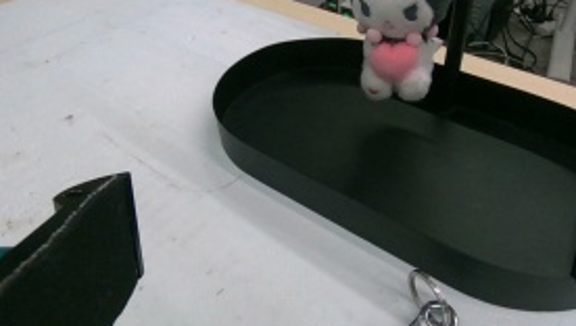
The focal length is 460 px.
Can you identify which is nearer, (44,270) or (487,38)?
(44,270)

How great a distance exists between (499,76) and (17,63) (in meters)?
0.467

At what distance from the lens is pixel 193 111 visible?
0.373 metres

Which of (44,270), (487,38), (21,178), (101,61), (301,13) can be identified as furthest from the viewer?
(487,38)

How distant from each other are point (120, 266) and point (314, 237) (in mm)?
193

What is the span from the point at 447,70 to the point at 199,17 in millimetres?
297

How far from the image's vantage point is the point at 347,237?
10.52 inches

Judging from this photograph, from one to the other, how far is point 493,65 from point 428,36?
195 millimetres

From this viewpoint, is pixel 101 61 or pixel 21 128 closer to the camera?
pixel 21 128

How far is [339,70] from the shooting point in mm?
394

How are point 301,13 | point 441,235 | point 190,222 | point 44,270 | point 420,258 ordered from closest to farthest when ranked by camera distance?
point 44,270 → point 420,258 → point 441,235 → point 190,222 → point 301,13

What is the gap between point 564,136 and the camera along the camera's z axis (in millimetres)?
305

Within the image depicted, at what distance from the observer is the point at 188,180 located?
312mm

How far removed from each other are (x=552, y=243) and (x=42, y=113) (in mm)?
389

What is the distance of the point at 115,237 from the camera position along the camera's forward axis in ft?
0.271

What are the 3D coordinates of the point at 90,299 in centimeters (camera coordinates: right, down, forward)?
(-3.2, 2.2, 7.3)

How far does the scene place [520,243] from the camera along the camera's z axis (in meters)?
0.252

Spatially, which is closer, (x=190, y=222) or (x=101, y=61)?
(x=190, y=222)

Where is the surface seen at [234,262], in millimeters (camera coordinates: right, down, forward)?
(-30, 57, 259)

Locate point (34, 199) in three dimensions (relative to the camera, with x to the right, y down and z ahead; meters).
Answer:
(-0.170, 0.025, 0.309)

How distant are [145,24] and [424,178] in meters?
0.364

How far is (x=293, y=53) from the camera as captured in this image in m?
0.391

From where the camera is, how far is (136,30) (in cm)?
49.6
